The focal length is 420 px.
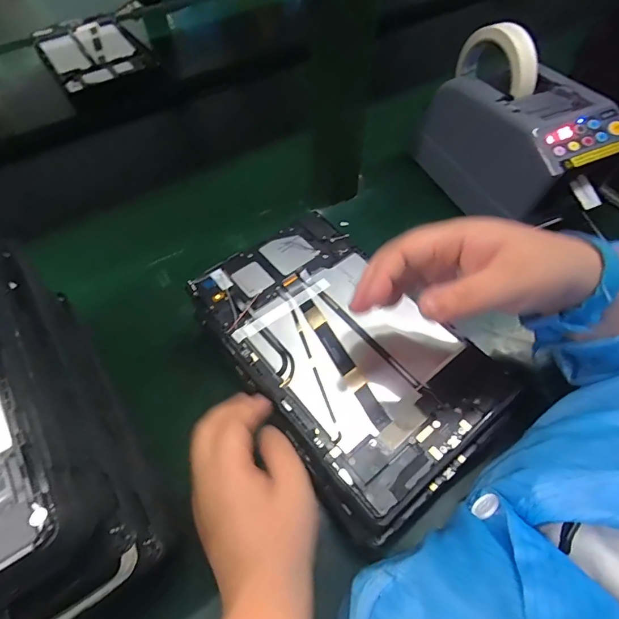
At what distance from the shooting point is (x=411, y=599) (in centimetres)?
20.5

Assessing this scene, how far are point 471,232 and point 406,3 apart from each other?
91.0 centimetres

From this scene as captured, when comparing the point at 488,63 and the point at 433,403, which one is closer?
the point at 433,403

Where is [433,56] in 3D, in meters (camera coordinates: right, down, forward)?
(0.273, -0.556, 0.911)

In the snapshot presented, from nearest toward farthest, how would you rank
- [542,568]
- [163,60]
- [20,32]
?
[542,568]
[163,60]
[20,32]

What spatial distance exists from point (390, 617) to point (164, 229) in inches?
19.73

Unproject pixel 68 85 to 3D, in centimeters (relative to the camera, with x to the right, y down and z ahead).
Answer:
(-38.3, -35.6, 66.1)

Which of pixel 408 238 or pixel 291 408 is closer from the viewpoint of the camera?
pixel 408 238

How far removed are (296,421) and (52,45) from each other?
0.816 metres

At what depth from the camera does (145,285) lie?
0.464m

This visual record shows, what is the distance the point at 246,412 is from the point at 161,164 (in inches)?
24.09

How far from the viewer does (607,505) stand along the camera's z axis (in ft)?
0.641

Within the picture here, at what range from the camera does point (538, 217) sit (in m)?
0.441

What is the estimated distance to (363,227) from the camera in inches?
19.98

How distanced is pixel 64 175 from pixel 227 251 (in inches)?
17.52

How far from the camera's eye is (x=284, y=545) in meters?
0.230

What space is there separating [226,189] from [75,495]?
0.424m

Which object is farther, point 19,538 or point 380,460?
point 380,460

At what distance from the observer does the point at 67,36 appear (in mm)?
740

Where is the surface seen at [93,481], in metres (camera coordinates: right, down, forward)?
(-0.107, 0.085, 0.204)

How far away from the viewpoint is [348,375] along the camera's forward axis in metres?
0.319

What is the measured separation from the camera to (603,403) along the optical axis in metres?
0.280

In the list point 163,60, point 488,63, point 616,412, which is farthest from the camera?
point 163,60
